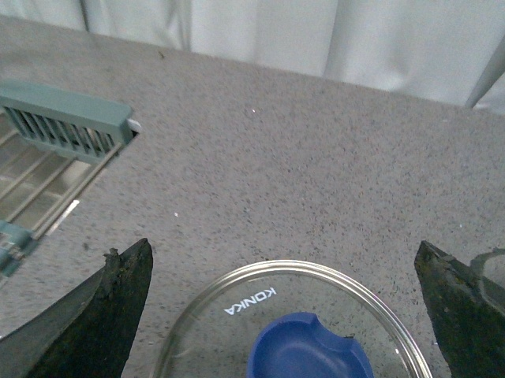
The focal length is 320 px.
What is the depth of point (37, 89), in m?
0.376
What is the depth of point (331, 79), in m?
0.428
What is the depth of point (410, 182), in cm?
30.0
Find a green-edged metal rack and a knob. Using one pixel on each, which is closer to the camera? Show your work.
Green-edged metal rack: pixel (55, 157), depth ≈ 39.5 cm
Knob: pixel (308, 350), depth ≈ 14.8 cm
Depths: 14.8 < 39.5
Closer to the camera: knob
